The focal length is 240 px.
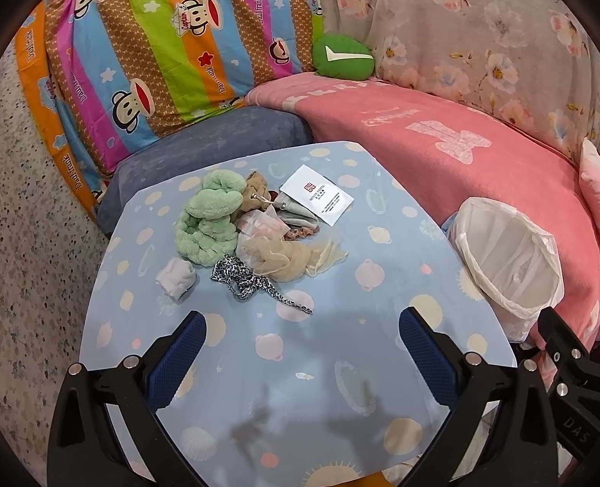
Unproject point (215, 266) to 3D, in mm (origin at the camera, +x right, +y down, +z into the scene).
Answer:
(-126, 35, 336)

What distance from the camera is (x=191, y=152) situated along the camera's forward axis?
2.221 ft

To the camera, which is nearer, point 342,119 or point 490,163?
point 490,163

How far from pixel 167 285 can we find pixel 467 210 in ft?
1.68

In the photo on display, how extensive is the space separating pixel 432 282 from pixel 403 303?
60 mm

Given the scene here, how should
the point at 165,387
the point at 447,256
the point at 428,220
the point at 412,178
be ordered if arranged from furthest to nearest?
the point at 412,178
the point at 428,220
the point at 447,256
the point at 165,387

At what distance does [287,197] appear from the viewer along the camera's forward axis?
15.86 inches

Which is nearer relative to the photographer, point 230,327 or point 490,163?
point 230,327

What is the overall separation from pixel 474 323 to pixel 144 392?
354mm

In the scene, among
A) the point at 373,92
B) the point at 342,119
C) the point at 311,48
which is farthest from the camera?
the point at 311,48

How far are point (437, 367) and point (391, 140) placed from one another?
59.3 cm

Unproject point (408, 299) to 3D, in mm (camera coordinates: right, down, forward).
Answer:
(145, 75, 288)

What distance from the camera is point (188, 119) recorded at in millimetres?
867

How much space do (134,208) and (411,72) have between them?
1.34 m

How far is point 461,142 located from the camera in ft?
1.65

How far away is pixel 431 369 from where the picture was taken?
7.4 centimetres

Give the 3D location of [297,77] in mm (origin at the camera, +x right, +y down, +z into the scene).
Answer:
(-12, -865, 1015)

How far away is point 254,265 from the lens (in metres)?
0.30

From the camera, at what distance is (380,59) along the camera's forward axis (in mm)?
954

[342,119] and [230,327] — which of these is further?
[342,119]

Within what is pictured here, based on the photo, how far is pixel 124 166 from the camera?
0.72m

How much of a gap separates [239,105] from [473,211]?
3.606ft

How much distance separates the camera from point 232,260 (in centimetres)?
32.1
